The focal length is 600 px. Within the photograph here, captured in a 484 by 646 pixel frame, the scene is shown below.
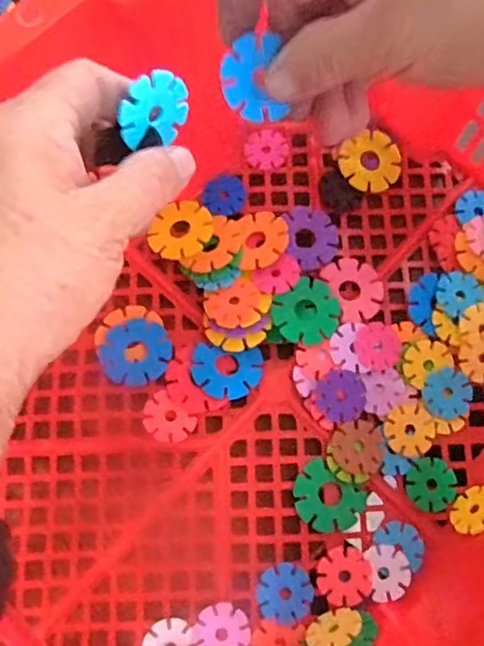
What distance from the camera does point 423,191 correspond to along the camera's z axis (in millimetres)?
406

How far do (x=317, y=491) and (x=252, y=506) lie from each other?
0.040 metres

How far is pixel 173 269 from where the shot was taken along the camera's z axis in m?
0.397

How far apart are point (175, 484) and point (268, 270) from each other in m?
0.143

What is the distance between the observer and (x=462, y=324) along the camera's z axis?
366mm

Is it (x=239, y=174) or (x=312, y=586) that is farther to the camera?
(x=239, y=174)

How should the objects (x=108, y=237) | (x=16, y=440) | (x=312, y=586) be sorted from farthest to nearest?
(x=16, y=440), (x=312, y=586), (x=108, y=237)

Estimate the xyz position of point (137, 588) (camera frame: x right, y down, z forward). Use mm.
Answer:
(-61, 155, 349)

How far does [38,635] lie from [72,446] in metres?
0.106

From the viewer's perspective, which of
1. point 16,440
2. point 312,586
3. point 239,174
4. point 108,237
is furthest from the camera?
point 239,174

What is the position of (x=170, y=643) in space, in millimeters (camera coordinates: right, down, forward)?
(-40, 181, 336)

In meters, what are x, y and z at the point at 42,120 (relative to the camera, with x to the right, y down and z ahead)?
(-0.063, -0.064, 0.195)

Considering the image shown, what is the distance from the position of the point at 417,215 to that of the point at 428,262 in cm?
3.5

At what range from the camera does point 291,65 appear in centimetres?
22.5

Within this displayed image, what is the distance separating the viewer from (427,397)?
363 millimetres

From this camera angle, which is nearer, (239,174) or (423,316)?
(423,316)

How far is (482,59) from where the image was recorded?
0.192 meters

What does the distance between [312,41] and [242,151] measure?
19.9 centimetres

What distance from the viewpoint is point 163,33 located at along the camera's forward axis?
274mm

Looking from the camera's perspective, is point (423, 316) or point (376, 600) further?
point (423, 316)

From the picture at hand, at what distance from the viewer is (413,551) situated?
343mm

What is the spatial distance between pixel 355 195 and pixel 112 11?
19.7 centimetres

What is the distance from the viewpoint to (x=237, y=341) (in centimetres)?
37.1
